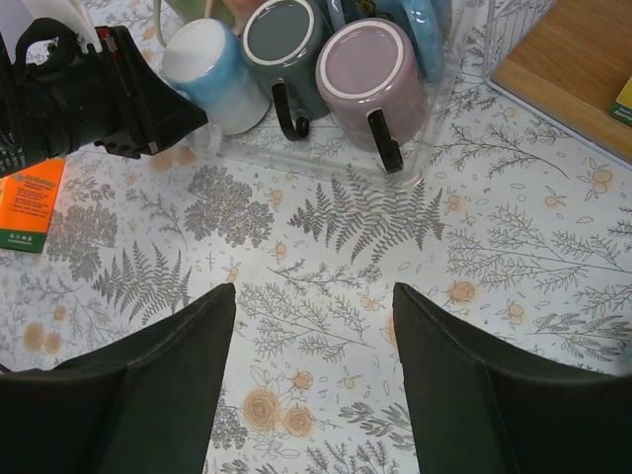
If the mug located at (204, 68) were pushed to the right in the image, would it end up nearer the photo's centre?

yes

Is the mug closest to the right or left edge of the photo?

left

